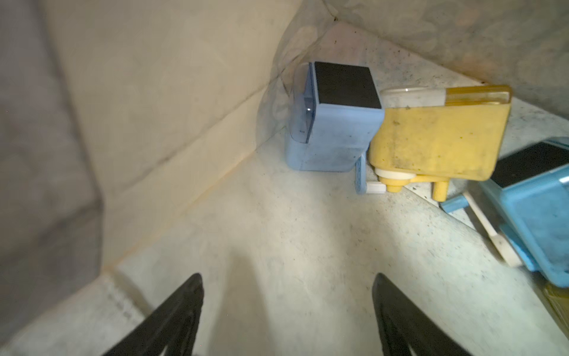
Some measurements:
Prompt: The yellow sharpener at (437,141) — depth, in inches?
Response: Approximately 6 in

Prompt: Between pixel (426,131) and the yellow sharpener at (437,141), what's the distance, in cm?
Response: Approximately 1 cm

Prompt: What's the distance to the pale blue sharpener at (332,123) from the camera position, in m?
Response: Approximately 0.14 m

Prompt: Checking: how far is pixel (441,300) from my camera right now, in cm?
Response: Approximately 15 cm

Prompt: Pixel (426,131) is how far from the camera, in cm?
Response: Approximately 16 cm

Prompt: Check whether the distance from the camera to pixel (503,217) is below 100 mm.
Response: Nope

